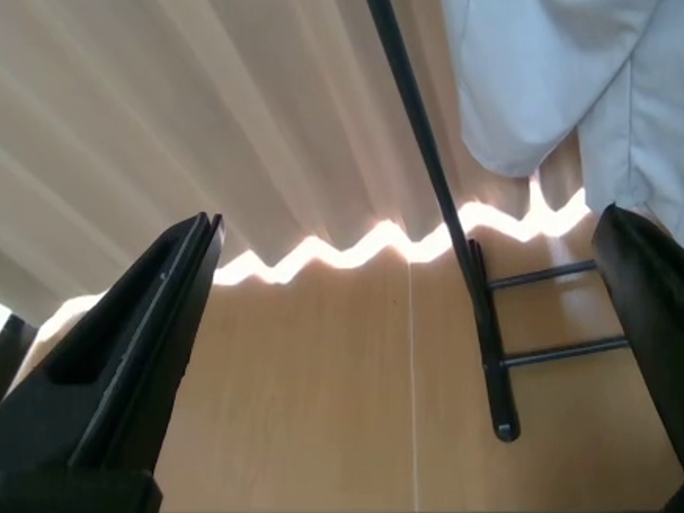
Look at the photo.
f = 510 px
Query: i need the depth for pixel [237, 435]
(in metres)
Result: 0.971 m
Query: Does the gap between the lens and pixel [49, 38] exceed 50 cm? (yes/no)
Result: yes
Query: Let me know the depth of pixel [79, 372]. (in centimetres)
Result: 13.6 cm
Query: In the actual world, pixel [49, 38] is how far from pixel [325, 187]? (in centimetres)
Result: 48.5 cm
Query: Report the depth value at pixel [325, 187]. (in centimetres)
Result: 96.4 cm
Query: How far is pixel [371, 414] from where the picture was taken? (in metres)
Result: 0.888 m
